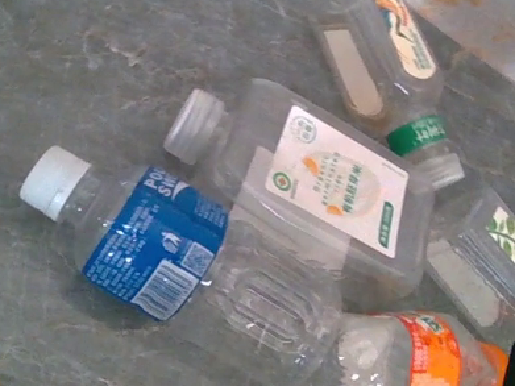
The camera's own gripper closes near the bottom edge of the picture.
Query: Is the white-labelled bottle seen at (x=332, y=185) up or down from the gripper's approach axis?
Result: down
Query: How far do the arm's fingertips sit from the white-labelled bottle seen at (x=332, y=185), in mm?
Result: 207mm
